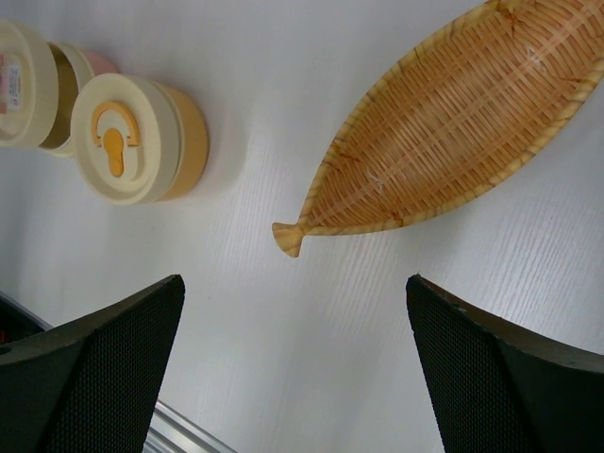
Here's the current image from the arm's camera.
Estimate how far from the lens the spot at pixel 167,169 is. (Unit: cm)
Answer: 31.9 cm
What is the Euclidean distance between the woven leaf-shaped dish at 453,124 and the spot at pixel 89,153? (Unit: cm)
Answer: 32.3 cm
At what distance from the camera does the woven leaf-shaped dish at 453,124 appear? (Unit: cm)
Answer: 26.7 cm
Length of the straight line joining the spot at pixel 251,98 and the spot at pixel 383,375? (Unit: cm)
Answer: 27.4 cm
